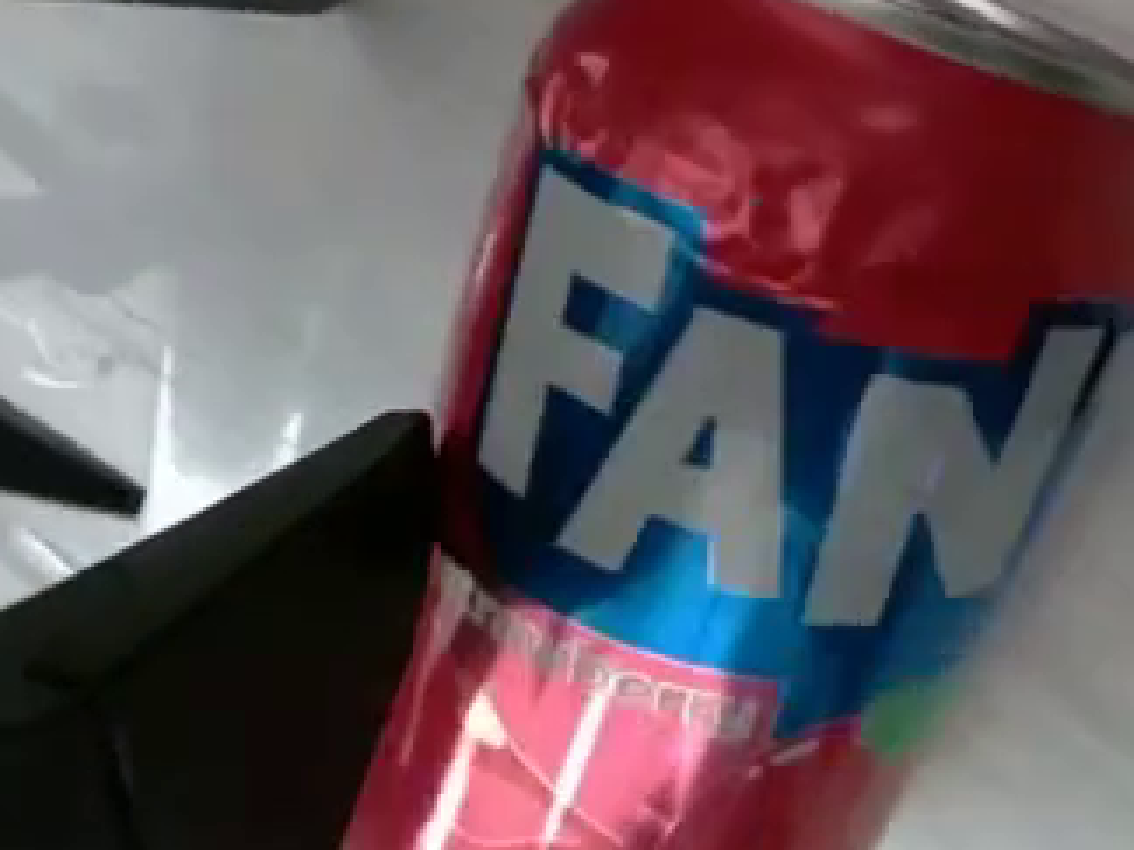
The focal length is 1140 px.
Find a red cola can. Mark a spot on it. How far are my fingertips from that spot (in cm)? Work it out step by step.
Where the fingertips would meet: pixel (849, 476), depth ≈ 10.9 cm
Red cola can: pixel (813, 281), depth ≈ 8.7 cm
Forward = object depth - fingertip depth = 8.7 - 10.9 = -2.2 cm
Right of the fingertips ≈ -0.5 cm
Down from the fingertips ≈ -1.9 cm
Straight-line distance = √(forward² + right² + down²) = √((-2.2)² + (-0.5)² + (-1.9)²) = 2.9 cm
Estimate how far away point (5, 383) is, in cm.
27.8
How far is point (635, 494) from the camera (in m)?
0.093
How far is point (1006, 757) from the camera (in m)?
0.160
